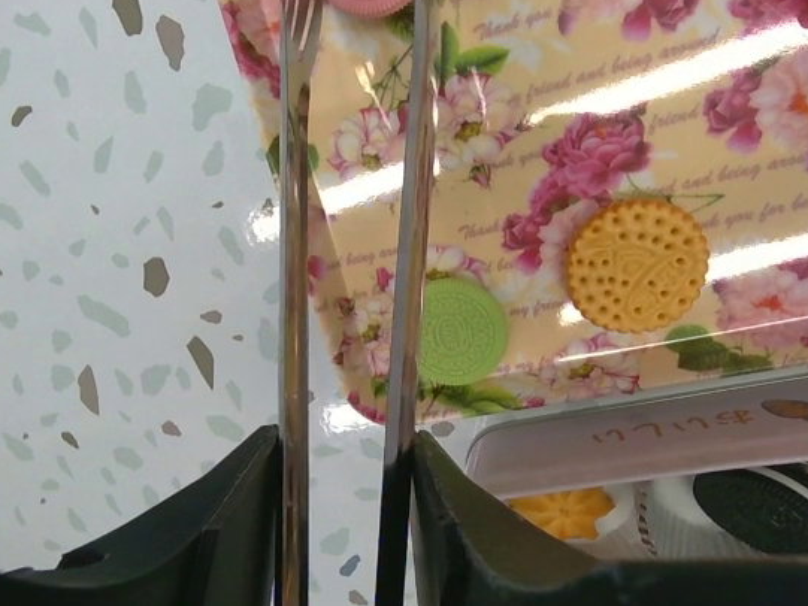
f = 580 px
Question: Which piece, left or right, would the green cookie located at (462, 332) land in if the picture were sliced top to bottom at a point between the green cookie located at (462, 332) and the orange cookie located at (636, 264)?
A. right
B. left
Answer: B

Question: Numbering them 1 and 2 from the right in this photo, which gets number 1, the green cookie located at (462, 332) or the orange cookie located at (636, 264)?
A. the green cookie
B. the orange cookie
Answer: B

